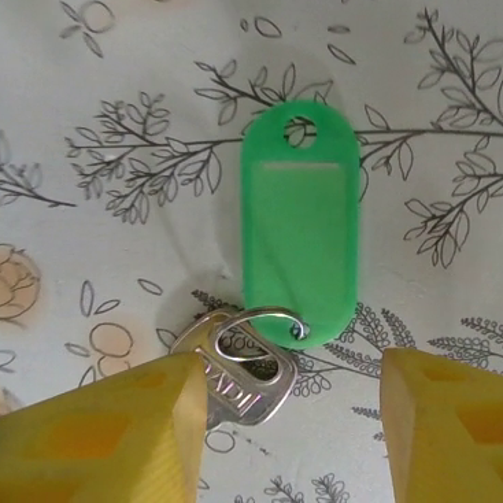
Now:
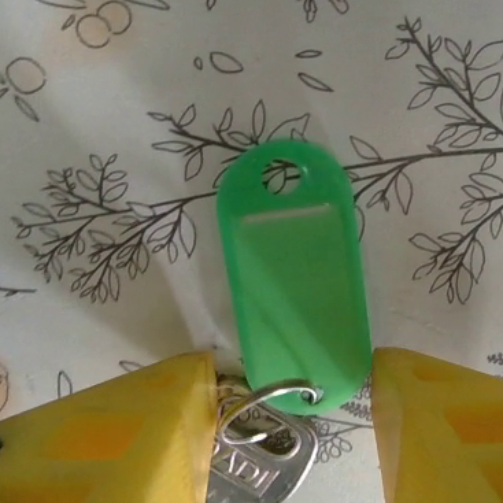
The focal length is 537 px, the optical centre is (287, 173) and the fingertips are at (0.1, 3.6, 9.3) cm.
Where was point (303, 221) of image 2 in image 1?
[315, 172]
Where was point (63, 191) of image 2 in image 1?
[113, 120]
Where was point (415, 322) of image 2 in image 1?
[401, 278]
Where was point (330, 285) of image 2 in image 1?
[331, 233]
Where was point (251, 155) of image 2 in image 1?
[277, 110]
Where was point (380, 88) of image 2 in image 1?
[396, 66]
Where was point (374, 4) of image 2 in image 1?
out of view
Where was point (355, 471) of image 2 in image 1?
[331, 409]
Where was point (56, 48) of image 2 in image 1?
out of view
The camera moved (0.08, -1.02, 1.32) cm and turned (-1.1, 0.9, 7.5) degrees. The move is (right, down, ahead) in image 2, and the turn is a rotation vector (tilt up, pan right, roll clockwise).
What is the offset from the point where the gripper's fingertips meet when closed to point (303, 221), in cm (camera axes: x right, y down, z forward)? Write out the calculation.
Match in image 1: (315, 172)
Lens distortion: small
Without the rotation = (315, 172) rotated by (1.1, -0.9, -7.5) degrees = (306, 159)
Shift in y = 159 − 221 = -62 px
Pixels from centre = 159 − 173 = -14 px
Depth = (focal length × move down − pixels from centre × move ahead) / shift = (537 × (-1.02) − (-14) × 1.32) / (-62) = (-547.74 − (-18.48)) / (-62) = -529.26 / (-62) = 8.5 cm
Right of the camera = (x − centre x) × depth / focal length = (303 − 287) × 8.5 / 537 = 0.3 cm
Down from the camera = (y − centre y) × depth / focal length = (221 − 173) × 8.5 / 537 = 0.8 cm
From the fingertips = (right, down, depth) − fingertips = (0.3, 0.8, 8.5) − (0.1, 3.6, 9.3) = (0.2, -2.8, -0.8) cm
Between the fingers? no
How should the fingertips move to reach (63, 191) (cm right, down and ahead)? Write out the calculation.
Match in image 1: (113, 120)
Lens distortion: small
Without the rotation = (113, 120) rotated by (1.1, -0.9, -7.5) degrees = (97, 133)
Shift in y = 133 − 191 = -58 px
Pixels from centre = 133 − 173 = -40 px
Depth = (focal length × move down − pixels from centre × move ahead) / shift = (537 × (-1.02) − (-40) × 1.32) / (-58) = (-547.74 − (-52.8)) / (-58) = -494.94 / (-58) = 8.5 cm
Right of the camera = (x − centre x) × depth / focal length = (63 − 287) × 8.5 / 537 = -3.5 cm
Down from the camera = (y − centre y) × depth / focal length = (191 − 173) × 8.5 / 537 = 0.3 cm
From the fingertips = (right, down, depth) − fingertips = (-3.5, 0.3, 8.5) − (0.1, 3.6, 9.3) = (-3.6, -3.3, -0.8) cm
Between the fingers? no
